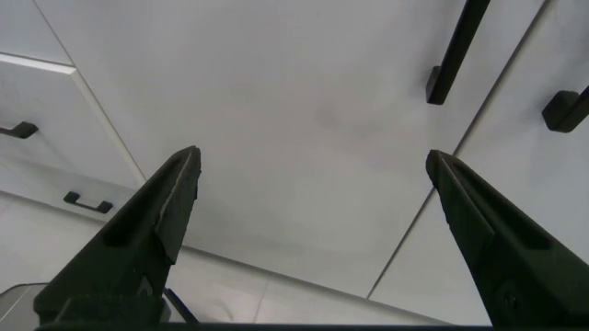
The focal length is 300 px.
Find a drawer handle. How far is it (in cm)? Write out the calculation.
Position in the image: (565, 111)
Edge pixels: (563, 91), (570, 131)
Span in pixels = sqrt((570 - 563)**2 + (131 - 91)**2) = 41 px
True span ~ 2.8 cm
Depth = focal length * true span / span in pixels = 300 * 2.8 / 41 = 20.5 cm
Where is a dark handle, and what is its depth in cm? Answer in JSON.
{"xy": [444, 73], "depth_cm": 21.3}
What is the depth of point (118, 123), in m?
0.39
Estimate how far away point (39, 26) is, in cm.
30.1
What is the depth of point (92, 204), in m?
0.65
